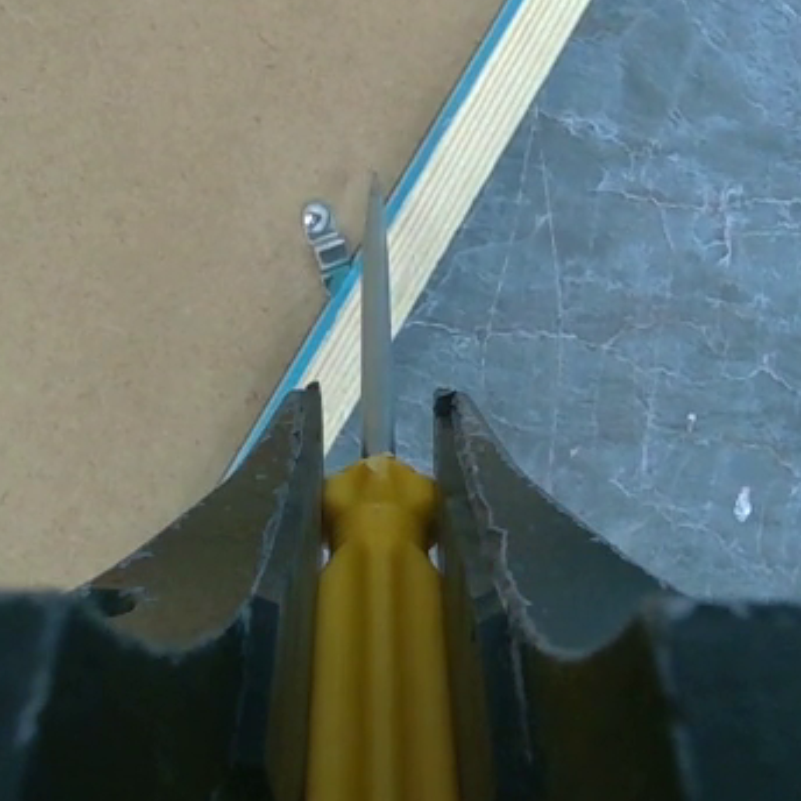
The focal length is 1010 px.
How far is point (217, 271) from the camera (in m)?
0.22
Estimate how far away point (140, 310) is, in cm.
21.8
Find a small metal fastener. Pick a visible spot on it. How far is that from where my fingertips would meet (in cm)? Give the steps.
Where the fingertips would meet: at (384, 415), depth ≈ 15.0 cm
Small metal fastener: at (322, 229), depth ≈ 23.3 cm
Forward = object depth − fingertip depth = 23.3 − 15.0 = 8.3 cm
Right of the fingertips ≈ -1.5 cm
Down from the fingertips ≈ -3.3 cm
Distance = √(forward² + right² + down²) = √(8.3² + (-1.5)² + (-3.3)²) = 9.1 cm
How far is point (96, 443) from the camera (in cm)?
21.6
